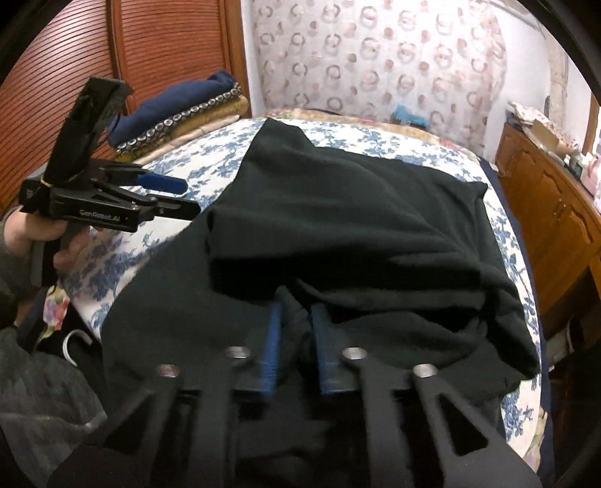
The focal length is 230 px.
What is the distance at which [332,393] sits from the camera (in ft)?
0.202

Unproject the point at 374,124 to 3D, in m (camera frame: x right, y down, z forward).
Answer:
(0.492, -0.753, 1.205)

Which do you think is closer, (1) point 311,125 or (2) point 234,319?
(2) point 234,319

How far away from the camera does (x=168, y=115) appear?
13.51 inches

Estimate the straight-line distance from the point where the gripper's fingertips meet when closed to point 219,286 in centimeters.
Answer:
4.9

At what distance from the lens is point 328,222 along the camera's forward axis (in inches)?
5.22

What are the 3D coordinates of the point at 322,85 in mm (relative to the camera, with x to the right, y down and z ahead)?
(272, -1492, 1728)

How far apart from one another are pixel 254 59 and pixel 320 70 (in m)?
0.698

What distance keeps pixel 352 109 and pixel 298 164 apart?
2093 mm

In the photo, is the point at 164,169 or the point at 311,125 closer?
the point at 164,169

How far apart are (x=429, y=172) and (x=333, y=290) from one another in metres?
0.207

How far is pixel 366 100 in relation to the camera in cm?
168.2

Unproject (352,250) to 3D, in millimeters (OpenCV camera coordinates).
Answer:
(31, 1, 118)

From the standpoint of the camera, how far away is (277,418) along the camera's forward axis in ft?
0.272

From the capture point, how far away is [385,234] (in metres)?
0.118

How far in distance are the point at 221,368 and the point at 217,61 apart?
147.8cm

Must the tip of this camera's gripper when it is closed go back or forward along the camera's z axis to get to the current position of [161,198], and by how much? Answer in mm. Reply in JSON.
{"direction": "forward", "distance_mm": 40}

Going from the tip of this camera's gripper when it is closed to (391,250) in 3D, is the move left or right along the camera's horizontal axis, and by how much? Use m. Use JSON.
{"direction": "right", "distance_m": 0.050}

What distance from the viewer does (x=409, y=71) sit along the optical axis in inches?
51.93

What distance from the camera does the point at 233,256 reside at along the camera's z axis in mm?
130

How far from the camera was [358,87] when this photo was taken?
1.624 meters

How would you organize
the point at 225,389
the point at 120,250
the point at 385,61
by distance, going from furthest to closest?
the point at 385,61 → the point at 120,250 → the point at 225,389

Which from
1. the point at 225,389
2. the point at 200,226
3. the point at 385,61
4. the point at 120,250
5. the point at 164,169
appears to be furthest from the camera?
the point at 385,61

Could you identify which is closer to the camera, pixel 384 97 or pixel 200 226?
pixel 200 226

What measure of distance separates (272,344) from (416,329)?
75 mm

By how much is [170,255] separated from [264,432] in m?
0.128

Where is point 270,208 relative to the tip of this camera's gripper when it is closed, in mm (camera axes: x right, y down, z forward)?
(-15, -62, 18)
